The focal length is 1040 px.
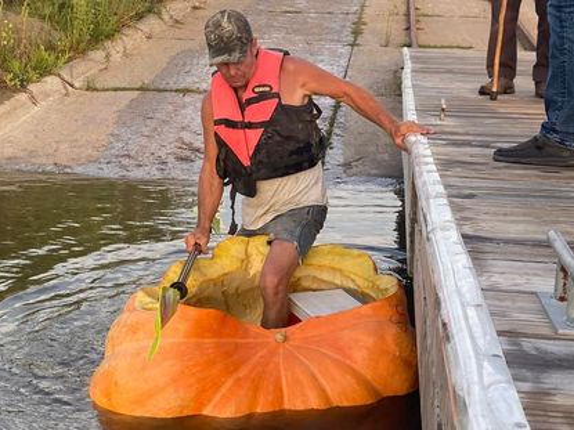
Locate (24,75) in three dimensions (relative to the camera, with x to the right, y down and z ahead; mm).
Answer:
(-2689, -1431, 10777)

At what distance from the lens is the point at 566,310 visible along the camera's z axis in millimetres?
2953

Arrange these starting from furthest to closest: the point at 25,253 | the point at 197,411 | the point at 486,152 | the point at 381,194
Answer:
1. the point at 381,194
2. the point at 25,253
3. the point at 486,152
4. the point at 197,411

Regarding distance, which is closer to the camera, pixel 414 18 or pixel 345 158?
pixel 345 158

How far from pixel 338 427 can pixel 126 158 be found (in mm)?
5260

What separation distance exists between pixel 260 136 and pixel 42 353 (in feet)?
5.10

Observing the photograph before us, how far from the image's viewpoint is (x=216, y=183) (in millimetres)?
5282

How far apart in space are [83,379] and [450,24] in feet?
41.0

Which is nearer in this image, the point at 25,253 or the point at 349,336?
the point at 349,336

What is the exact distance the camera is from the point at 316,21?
16104mm

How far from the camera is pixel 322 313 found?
4.82 meters

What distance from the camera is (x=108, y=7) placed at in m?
13.7

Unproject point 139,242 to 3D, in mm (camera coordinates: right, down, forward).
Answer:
(-994, 186, 7045)

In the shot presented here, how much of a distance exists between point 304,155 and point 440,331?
2445 mm

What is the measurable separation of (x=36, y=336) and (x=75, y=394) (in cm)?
73

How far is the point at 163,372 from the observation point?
14.6 ft

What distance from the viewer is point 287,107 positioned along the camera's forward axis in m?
5.05

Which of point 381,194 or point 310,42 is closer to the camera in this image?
point 381,194

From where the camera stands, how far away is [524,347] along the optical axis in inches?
110

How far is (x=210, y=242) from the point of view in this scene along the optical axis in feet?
22.8

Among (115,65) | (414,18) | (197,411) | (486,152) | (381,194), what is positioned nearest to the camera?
(197,411)

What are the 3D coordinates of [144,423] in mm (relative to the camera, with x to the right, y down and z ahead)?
(-604, 886, 4447)

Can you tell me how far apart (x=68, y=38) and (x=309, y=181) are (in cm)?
759
